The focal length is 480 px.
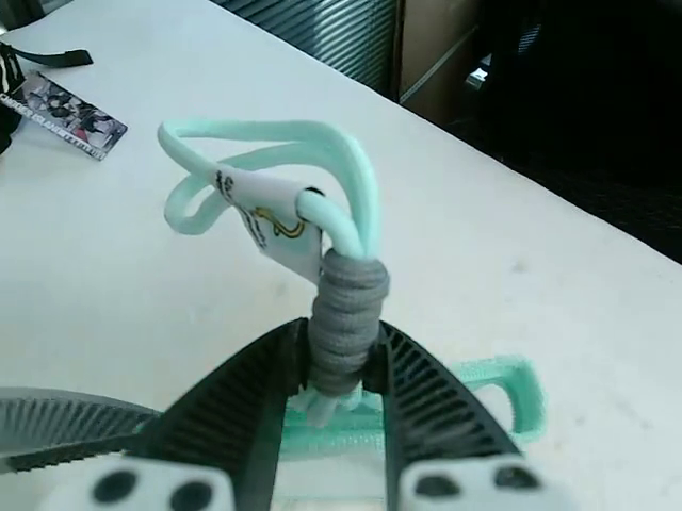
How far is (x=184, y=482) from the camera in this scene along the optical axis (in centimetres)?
7.3

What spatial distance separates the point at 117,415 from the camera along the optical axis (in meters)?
0.16

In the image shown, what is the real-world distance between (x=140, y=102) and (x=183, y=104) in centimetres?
4.4

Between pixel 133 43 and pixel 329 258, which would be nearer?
pixel 329 258

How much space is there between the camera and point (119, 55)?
1.758 ft

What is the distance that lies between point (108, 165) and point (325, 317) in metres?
0.41

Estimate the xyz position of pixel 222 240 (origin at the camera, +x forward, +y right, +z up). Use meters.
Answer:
(0.423, -0.113, 0.014)

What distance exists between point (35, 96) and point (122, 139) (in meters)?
0.09

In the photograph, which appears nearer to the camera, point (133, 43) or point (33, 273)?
point (33, 273)

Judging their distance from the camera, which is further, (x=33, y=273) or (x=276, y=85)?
(x=276, y=85)

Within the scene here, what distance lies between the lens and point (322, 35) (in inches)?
40.74

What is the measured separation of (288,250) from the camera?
0.13 metres

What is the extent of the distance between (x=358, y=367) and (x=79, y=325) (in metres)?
0.32

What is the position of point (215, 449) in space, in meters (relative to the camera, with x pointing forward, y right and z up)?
(0.084, -0.024, -0.034)

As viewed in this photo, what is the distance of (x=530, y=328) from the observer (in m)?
0.41

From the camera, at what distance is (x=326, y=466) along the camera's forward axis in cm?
33.2

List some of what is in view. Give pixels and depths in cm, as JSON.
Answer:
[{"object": "white tag", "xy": [266, 219], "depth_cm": 12.6}]

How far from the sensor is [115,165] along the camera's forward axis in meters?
0.45
